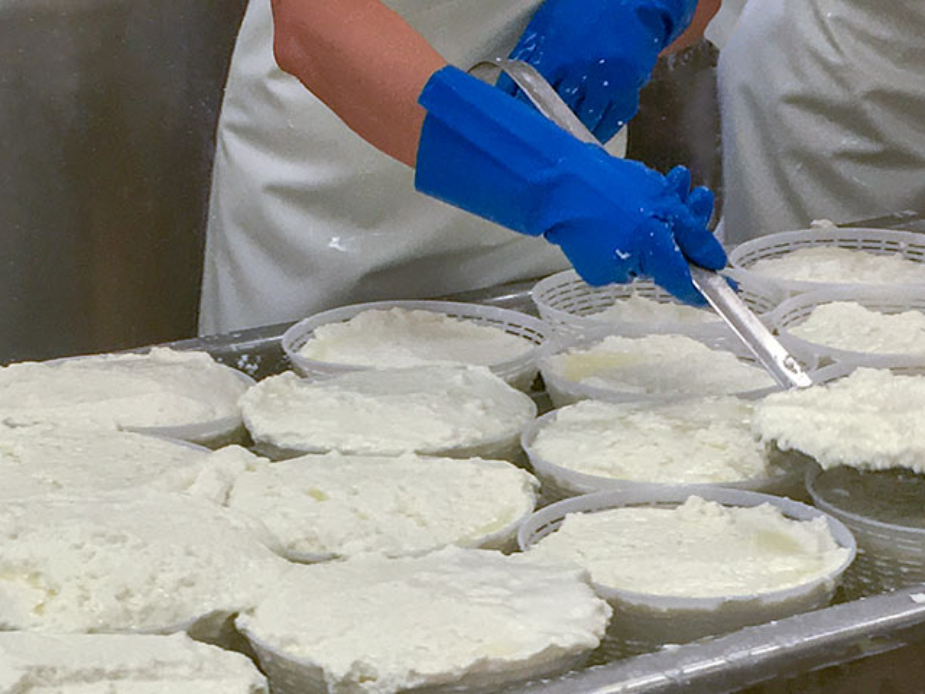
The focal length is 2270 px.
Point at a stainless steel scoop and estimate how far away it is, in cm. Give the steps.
Pixel: (701, 275)
Edge pixels: (508, 61), (802, 385)
Apparent size = √((802 − 508)² + (385 − 61)²) = 438 px
Physical size ≈ 28.8 cm
Distance = focal length × physical size ÷ apparent size = 2270 × 28.8 ÷ 438 = 149.3 cm
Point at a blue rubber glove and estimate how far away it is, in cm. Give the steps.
Pixel: (561, 188)
Edge pixels: (419, 101), (720, 266)
Apparent size = √((720 − 419)² + (266 − 101)²) = 343 px
Physical size ≈ 23.2 cm
Distance = focal length × physical size ÷ apparent size = 2270 × 23.2 ÷ 343 = 153.5 cm
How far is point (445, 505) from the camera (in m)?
1.386
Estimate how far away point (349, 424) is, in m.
1.519
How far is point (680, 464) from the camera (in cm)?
144.6
